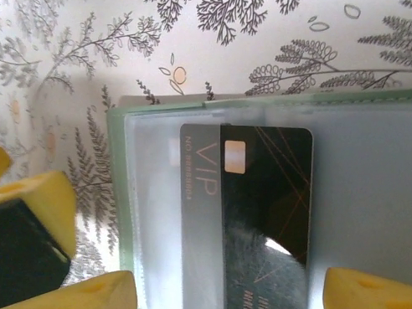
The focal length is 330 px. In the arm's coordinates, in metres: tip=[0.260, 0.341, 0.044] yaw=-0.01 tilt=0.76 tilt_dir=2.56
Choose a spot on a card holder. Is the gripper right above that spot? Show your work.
Card holder: pixel (391, 167)
Where the gripper would land: (275, 259)
Offset right in the image ≈ 0.037 m
Offset up in the image ≈ 0.032 m
Image right, in the arm's axes = (cos(yaw), sin(yaw)) = (cos(-0.01), sin(-0.01)) = (1.000, -0.010)
Image up, in the arm's axes = (-sin(yaw), cos(yaw)) = (0.010, 1.000)
Move = offset right · image right + offset up · image up = 0.037 · (1.000, -0.010) + 0.032 · (0.010, 1.000) = (0.037, 0.032) m
Goal = tip + move = (0.260, 0.341) + (0.037, 0.032) = (0.297, 0.373) m
Distance to move = √(0.037² + 0.032²) = 0.049 m
Lined up (within 0.02 m)? 0.049 ≥ 0.02, so no
